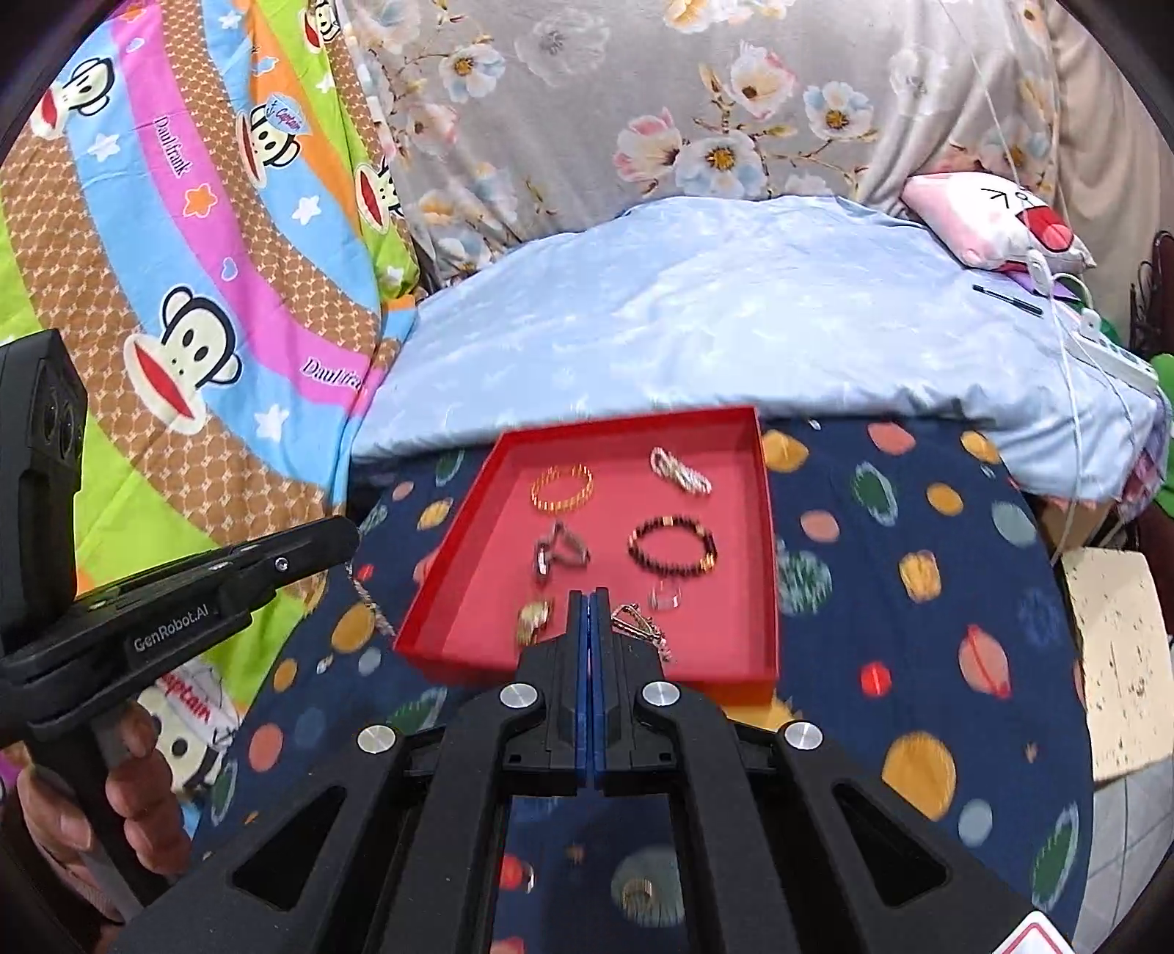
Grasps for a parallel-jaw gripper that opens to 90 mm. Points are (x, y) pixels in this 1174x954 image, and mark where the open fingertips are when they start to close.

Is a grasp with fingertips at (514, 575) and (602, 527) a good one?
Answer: Yes

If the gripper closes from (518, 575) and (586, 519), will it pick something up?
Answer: Yes

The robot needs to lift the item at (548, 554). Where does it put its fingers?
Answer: [[525, 570], [593, 536]]

